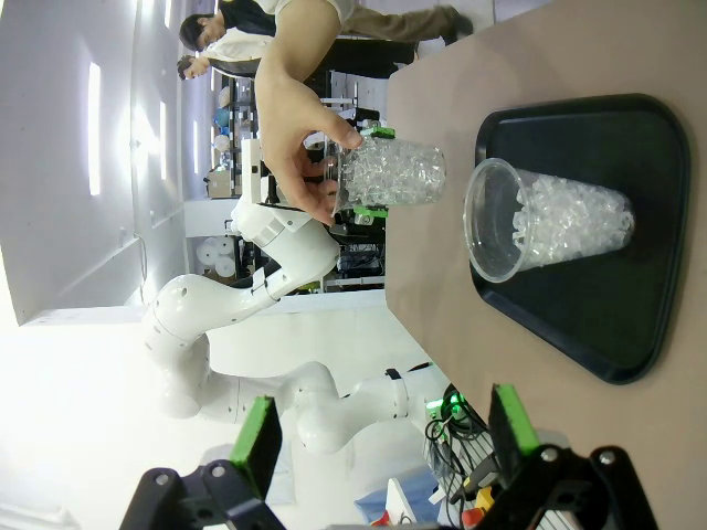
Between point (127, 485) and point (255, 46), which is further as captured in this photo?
point (255, 46)

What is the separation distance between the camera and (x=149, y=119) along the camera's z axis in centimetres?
401.3

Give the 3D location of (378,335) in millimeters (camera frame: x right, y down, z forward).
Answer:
(129, 302, 2036)

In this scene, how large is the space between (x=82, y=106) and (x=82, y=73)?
28.4 centimetres

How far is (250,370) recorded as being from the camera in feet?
6.27

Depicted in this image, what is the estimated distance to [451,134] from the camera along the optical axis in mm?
624

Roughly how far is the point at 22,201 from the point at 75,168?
76.3 centimetres

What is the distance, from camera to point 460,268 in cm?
64.0

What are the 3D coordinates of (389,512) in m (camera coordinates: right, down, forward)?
(0.121, 0.796, 1.174)

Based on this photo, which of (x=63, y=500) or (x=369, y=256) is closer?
(x=63, y=500)

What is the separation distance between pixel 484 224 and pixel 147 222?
4488 mm

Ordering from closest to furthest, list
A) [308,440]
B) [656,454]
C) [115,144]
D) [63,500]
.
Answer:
[656,454] → [308,440] → [63,500] → [115,144]

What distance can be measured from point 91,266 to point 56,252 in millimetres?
514

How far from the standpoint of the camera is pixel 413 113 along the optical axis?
0.76 metres

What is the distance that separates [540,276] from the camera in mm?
439

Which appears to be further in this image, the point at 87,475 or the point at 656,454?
the point at 87,475

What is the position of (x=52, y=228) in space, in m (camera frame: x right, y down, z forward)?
(-2.074, -0.336, 2.174)

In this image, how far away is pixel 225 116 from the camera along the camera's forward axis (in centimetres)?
544.1

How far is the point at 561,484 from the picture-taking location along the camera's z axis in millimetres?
82

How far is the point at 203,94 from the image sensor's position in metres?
5.56

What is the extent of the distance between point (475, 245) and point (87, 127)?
345.4cm

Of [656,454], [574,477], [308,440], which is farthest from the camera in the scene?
[308,440]

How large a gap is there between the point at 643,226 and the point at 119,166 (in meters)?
4.06
